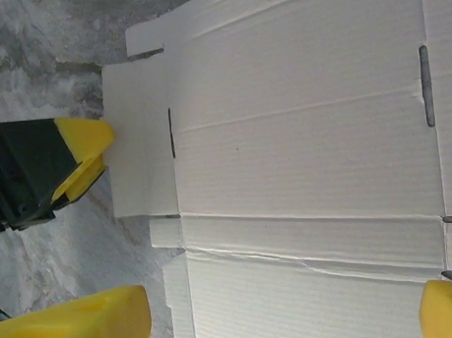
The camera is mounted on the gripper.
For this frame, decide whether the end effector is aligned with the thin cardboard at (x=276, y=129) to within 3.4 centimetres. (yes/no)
yes
